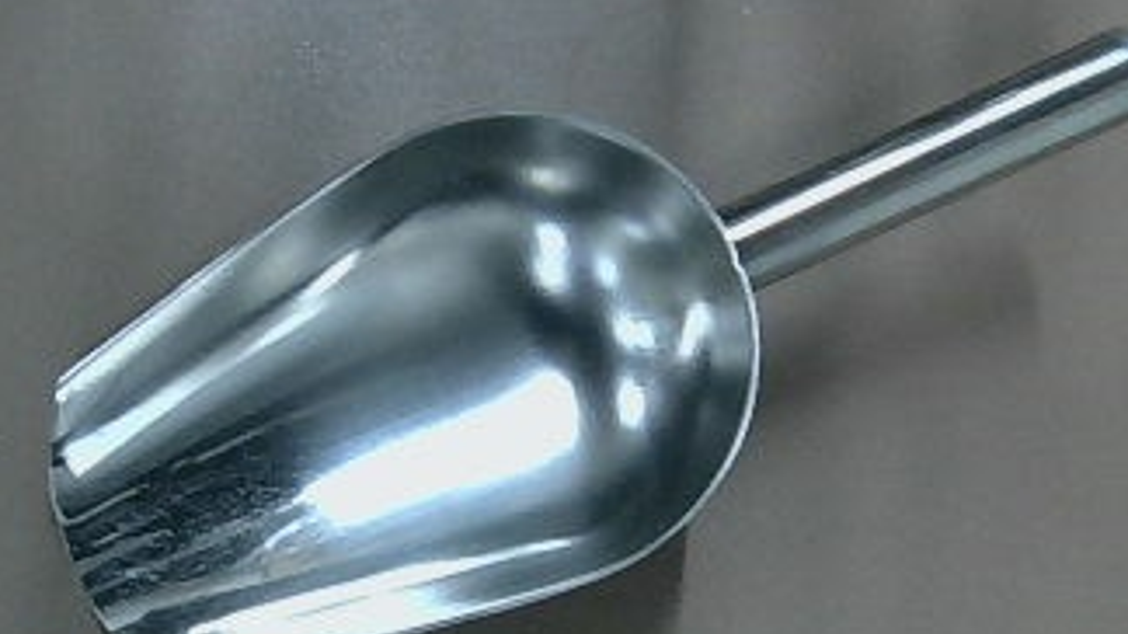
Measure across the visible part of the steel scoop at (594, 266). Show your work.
True span ~ 9.0 cm
Opposite edges: (548, 115), (678, 538)
Apparent span = sqrt((678 - 548)**2 + (538 - 115)**2) = 443 px
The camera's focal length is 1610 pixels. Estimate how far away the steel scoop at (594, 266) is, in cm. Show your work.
Distance from the camera = focal length * true span / apparent span = 1610 * 9.0 / 443 = 32.7 cm
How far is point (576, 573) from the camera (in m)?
0.32
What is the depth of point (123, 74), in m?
0.36
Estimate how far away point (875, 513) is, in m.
0.36
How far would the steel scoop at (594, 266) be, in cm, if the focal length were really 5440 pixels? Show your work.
Distance from the camera = focal length * true span / apparent span = 5440 * 9.0 / 443 = 110.5 cm
